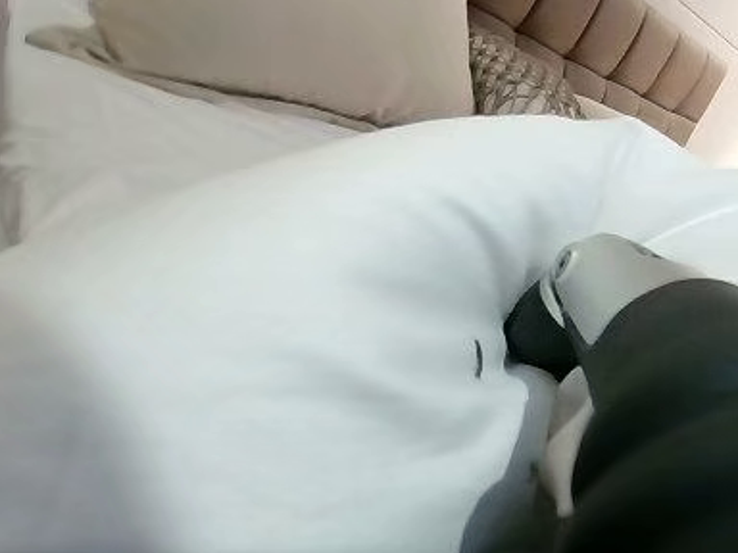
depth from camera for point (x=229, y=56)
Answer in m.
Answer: ~0.782 metres
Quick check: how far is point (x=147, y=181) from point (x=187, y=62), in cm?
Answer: ~27.5 centimetres
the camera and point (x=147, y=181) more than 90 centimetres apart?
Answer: no
